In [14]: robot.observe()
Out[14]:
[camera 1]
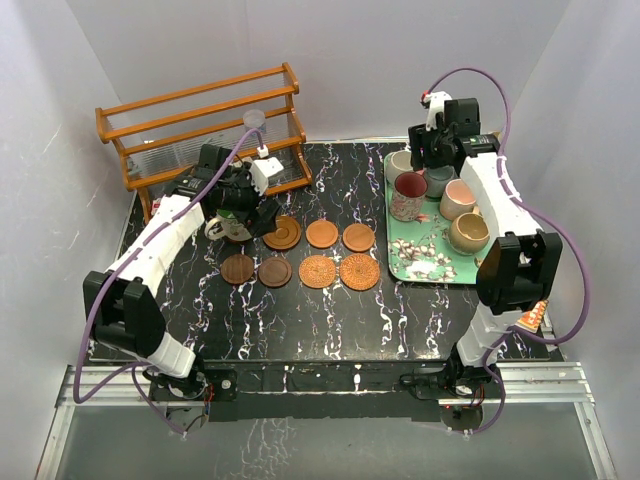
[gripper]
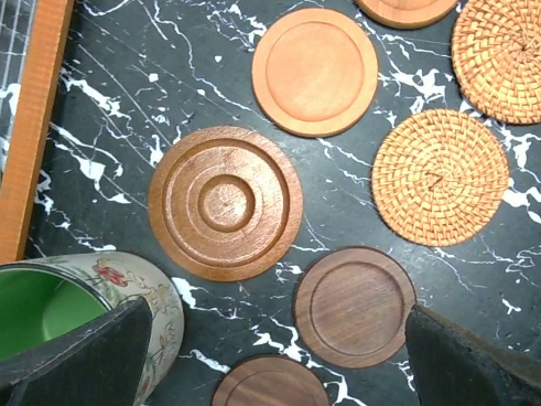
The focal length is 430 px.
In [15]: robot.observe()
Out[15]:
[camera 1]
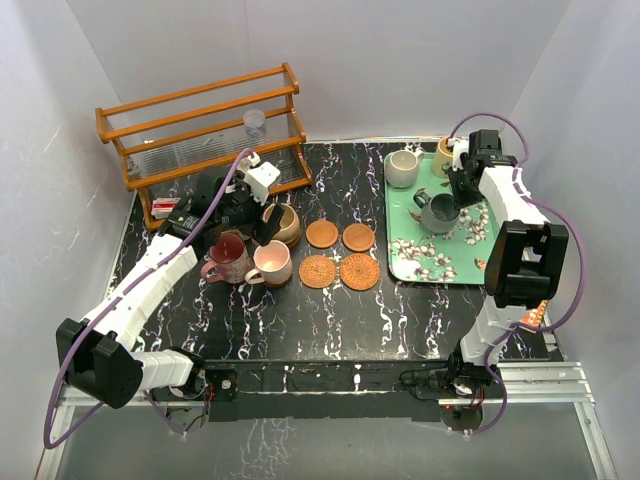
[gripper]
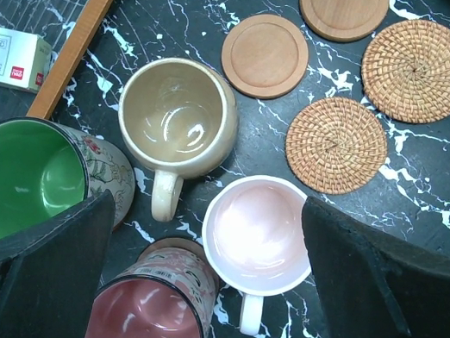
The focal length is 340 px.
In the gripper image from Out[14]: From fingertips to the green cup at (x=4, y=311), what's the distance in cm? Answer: 18.3 centimeters
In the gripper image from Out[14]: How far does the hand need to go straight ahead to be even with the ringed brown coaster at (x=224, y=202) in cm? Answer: 14.7 centimeters
